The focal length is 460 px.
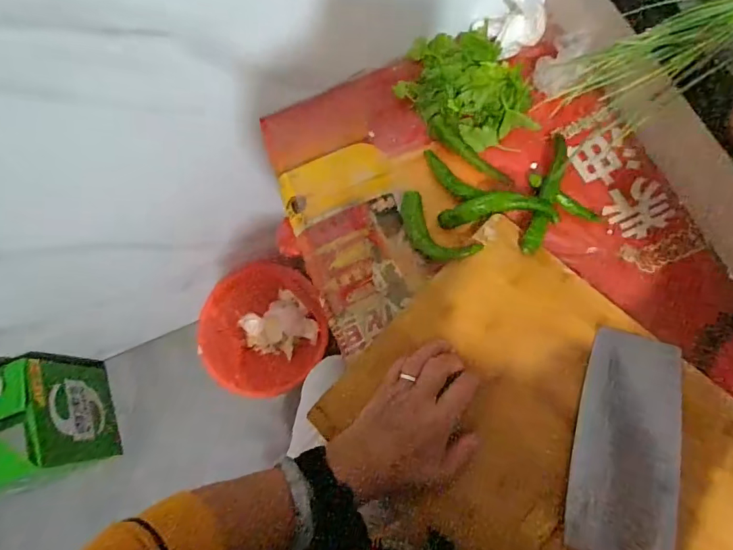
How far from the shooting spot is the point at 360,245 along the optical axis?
52.0 cm

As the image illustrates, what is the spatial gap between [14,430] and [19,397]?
5.8 centimetres

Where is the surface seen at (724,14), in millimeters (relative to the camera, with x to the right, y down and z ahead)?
(311, -226, 396)

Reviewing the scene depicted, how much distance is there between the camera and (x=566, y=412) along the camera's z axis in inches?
17.18

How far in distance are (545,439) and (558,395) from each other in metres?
0.044

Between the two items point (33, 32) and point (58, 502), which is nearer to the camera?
point (33, 32)

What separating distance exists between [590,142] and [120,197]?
92.1 cm

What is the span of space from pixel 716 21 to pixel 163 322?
1.228 meters

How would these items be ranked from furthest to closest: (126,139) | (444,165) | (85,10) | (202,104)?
1. (202,104)
2. (126,139)
3. (85,10)
4. (444,165)

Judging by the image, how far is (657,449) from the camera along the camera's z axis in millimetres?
421

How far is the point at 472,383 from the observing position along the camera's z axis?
43.3cm

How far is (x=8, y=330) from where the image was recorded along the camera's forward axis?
2.821 ft

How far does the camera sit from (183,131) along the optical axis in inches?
42.70

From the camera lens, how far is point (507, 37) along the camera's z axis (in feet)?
1.772

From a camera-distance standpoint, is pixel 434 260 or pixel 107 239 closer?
pixel 434 260

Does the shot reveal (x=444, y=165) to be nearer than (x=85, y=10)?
Yes

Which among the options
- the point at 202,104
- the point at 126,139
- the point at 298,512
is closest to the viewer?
the point at 298,512

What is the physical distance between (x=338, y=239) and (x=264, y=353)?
0.530 meters

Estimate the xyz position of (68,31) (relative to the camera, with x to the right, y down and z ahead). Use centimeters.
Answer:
(-49.8, -40.6, 76.1)

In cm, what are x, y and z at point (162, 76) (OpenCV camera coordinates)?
(-43.5, -42.3, 97.2)

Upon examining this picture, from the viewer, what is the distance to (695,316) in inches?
18.58

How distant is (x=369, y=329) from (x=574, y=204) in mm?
268

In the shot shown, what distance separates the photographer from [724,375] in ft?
1.510
